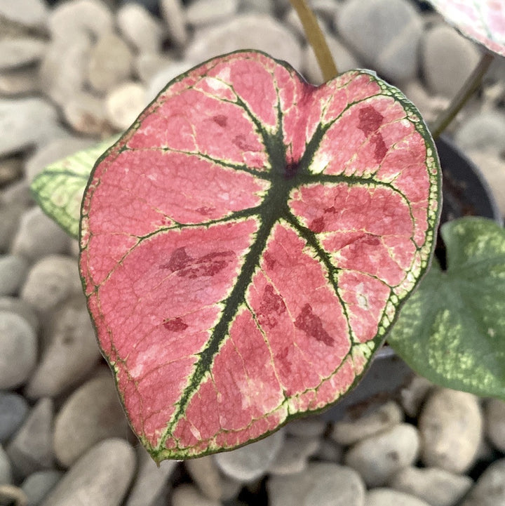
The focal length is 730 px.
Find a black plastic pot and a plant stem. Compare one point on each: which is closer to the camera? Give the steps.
Black plastic pot: pixel (454, 205), depth: about 28.6 cm
Plant stem: pixel (462, 95), depth: about 24.7 cm
Depths: 24.7 < 28.6
Answer: plant stem
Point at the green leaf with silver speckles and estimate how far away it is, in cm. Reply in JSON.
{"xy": [67, 186], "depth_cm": 23.4}
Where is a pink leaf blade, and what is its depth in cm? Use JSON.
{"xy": [254, 248], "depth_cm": 18.7}
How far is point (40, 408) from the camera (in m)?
0.272
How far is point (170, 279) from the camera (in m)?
0.182
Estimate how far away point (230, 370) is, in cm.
17.5
